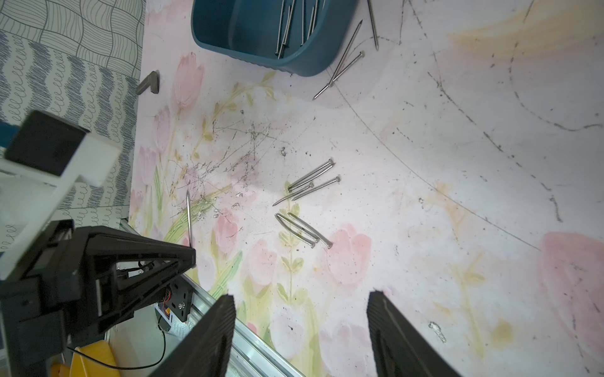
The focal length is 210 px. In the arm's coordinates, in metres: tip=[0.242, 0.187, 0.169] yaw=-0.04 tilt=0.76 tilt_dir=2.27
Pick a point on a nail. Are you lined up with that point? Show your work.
Nail: at (336, 179)
Where the gripper would land if it went straight down: (379, 243)
Offset right in the image ≈ -0.047 m
Offset up in the image ≈ 0.067 m
Image right, in the arm's axes = (cos(yaw), sin(yaw)) = (cos(-0.04), sin(-0.04)) = (0.999, -0.040)
Image up, in the arm's axes = (-sin(yaw), cos(yaw)) = (0.040, 0.999)
Move = offset right × image right + offset up × image up = -0.047 × (0.999, -0.040) + 0.067 × (0.040, 0.999) = (-0.044, 0.069) m
Target = tip + move = (0.242, 0.187) + (-0.044, 0.069) = (0.198, 0.256) m
Length of the move = √((-0.044)² + 0.069²) = 0.082 m
Lined up (within 0.02 m)? 0.082 ≥ 0.02, so no
